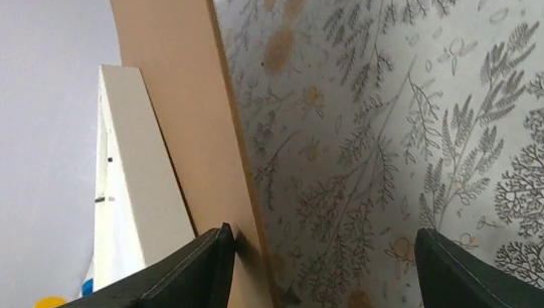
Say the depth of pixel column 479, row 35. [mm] I'd estimate 202 millimeters.
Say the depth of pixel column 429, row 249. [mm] I'd estimate 121 millimeters.
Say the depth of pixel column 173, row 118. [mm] I'd estimate 219 millimeters.
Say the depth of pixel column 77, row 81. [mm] I'd estimate 533 millimeters.
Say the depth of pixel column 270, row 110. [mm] I'd estimate 340 millimeters.
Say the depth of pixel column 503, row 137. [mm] I'd estimate 181 millimeters.
